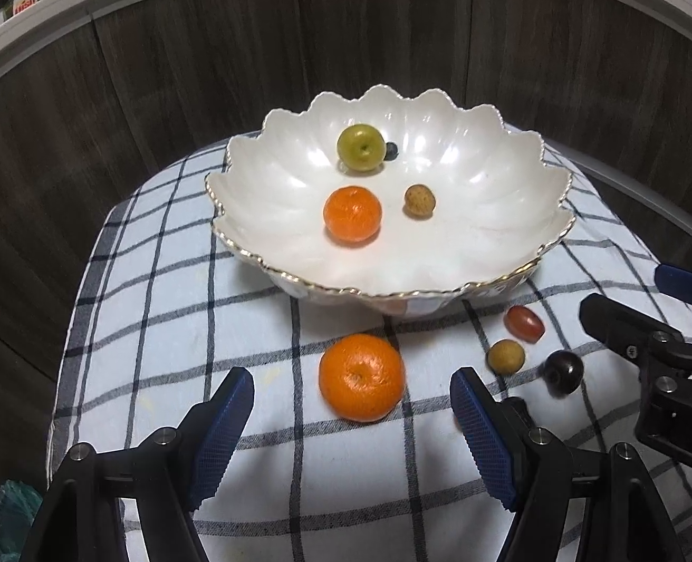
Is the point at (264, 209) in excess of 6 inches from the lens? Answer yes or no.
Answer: yes
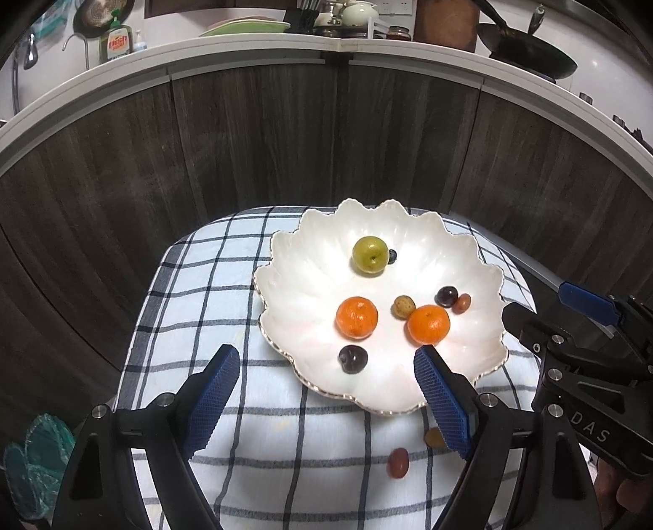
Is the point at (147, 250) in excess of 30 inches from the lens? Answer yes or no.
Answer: no
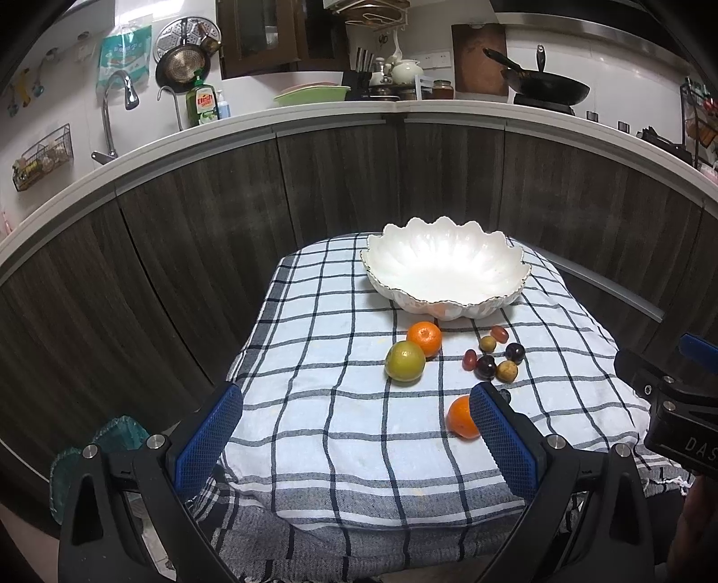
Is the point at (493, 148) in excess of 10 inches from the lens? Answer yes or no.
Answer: yes
